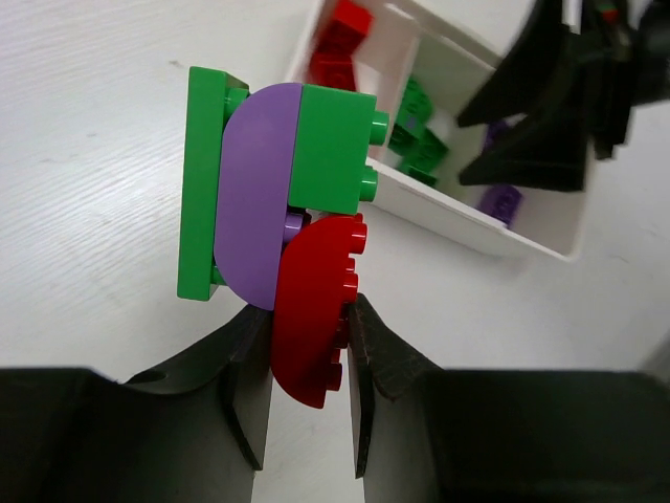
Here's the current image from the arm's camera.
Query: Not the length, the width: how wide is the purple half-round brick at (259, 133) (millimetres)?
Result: Maybe 19 mm.
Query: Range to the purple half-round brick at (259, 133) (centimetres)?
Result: Looks like 10.8 cm.
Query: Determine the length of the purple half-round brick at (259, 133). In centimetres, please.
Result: around 5.8 cm
